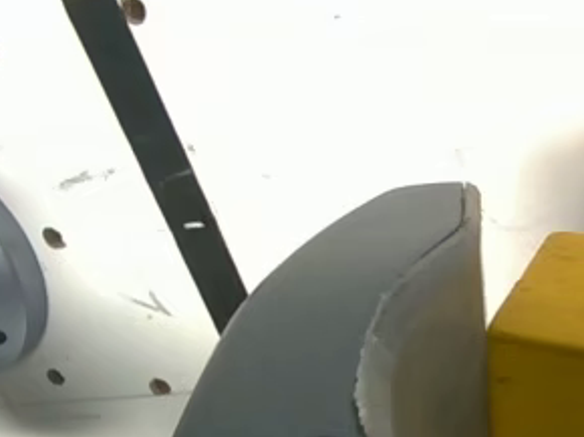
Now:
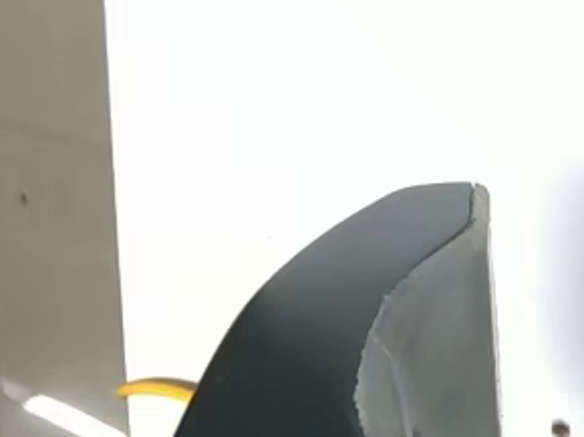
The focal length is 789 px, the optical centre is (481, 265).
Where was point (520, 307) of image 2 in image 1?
out of view
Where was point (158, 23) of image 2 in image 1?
out of view
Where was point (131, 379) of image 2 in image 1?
out of view
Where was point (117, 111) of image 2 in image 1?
out of view
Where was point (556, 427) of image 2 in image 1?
out of view
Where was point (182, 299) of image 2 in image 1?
out of view
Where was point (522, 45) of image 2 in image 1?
out of view
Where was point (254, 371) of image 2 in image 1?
on the gripper
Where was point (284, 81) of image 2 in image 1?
out of view
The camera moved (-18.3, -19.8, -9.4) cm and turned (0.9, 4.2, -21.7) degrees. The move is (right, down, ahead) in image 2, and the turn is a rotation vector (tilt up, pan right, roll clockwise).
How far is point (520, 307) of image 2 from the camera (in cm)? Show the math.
Same point in image 1: out of view, so can't triangulate
Estimated depth ≈ 33.0 cm
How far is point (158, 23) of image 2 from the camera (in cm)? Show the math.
Same point in image 1: out of view, so can't triangulate
Estimated depth ≈ 34.2 cm
